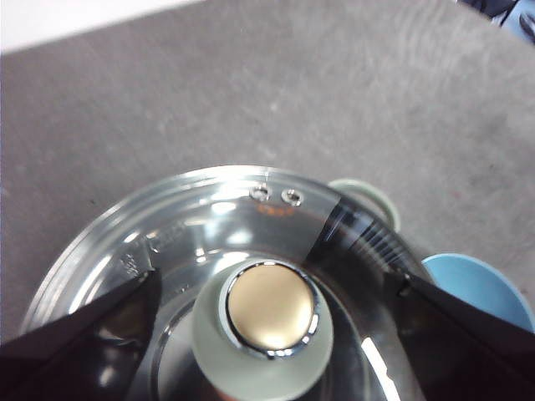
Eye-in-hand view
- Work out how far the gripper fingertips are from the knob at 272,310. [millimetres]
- roughly 48 millimetres
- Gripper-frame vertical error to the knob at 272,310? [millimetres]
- 36 millimetres down
